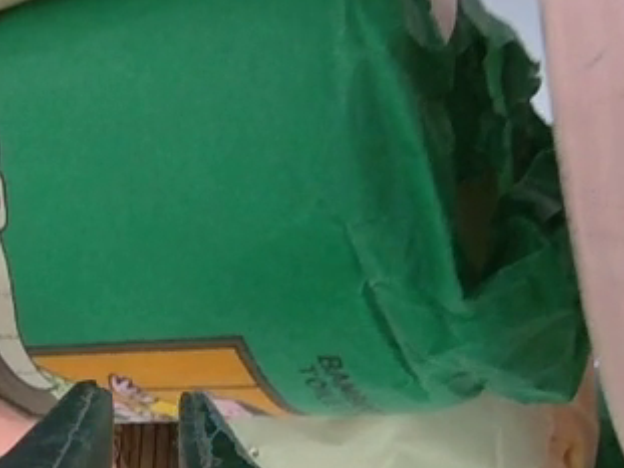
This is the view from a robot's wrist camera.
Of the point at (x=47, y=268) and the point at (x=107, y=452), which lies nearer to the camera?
the point at (x=107, y=452)
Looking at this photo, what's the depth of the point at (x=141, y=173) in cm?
Roughly 16.0 cm from the viewpoint.
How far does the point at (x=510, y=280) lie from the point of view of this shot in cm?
I'd estimate 15.1 cm.
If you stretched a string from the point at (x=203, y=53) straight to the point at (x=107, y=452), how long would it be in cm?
Estimated: 7.1 cm.
